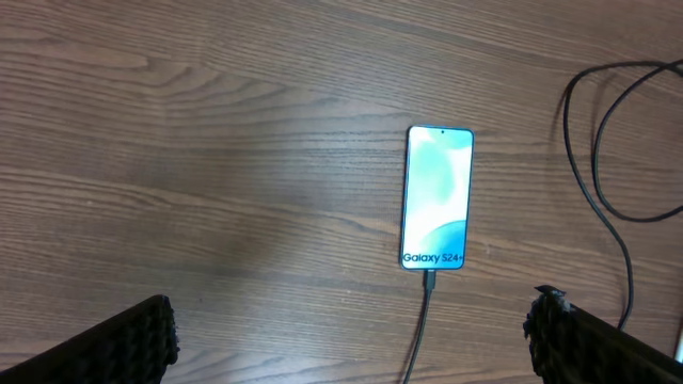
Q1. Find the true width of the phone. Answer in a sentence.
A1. To fit around the phone, the fingers should spread 74 mm.

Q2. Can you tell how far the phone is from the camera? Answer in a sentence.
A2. The distance between the camera and the phone comes out to 381 mm.

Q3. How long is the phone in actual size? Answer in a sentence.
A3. The longest visible dimension of the phone is 156 mm.

